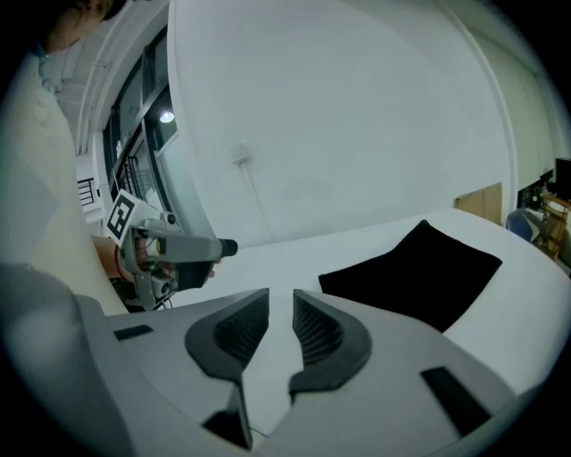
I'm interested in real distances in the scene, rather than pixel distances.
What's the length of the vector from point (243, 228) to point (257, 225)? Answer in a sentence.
The estimated distance from point (257, 225) to point (243, 228) is 10.0 cm.
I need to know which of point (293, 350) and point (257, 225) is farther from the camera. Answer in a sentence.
Between point (293, 350) and point (257, 225), the greater distance from the camera belongs to point (257, 225).
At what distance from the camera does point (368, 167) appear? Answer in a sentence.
The distance from the camera to point (368, 167) comes out to 51.4 cm.
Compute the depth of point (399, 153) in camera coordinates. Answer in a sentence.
From the viewpoint of this photo, point (399, 153) is 45.3 cm away.
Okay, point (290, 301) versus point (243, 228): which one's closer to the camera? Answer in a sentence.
In the comparison between point (290, 301) and point (243, 228), the closer to the camera is point (290, 301).
